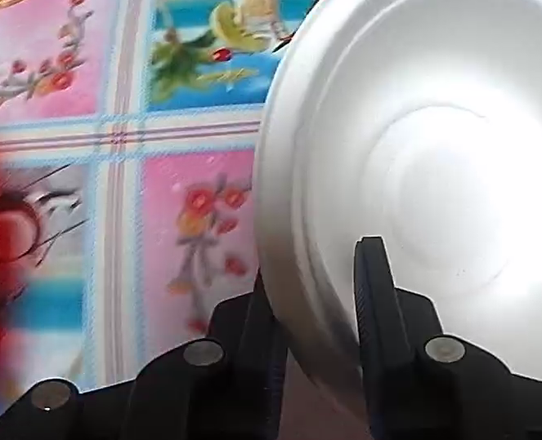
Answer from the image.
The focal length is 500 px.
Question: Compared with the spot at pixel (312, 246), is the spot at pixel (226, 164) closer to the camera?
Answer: No

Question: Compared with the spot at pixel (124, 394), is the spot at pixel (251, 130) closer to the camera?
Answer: No

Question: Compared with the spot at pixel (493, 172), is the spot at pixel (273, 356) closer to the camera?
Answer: Yes

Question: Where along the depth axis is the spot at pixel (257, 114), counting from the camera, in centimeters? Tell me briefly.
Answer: Estimated at 21.1 cm.

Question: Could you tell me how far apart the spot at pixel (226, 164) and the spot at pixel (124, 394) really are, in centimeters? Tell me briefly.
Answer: Looks like 13.1 cm.

